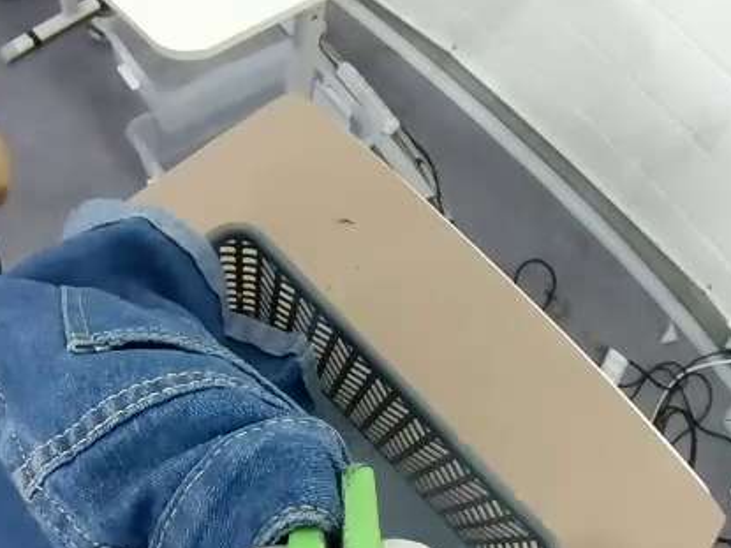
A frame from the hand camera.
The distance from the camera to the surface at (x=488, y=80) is 1.79 m.
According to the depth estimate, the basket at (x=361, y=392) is 0.42 m from the camera.
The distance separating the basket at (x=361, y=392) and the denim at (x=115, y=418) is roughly 0.26 m.
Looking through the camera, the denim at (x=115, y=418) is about 0.18 m away.
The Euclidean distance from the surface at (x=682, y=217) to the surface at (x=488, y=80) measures 0.68 m.
